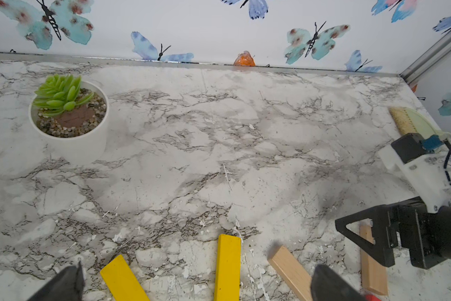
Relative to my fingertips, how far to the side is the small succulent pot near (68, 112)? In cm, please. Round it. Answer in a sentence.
The TCP must translate sideways to align with the small succulent pot, by 15 cm left.
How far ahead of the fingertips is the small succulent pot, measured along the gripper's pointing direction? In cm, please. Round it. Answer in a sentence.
Ignoring sideways offset, the small succulent pot is ahead of the fingertips along the gripper's axis by 21 cm.
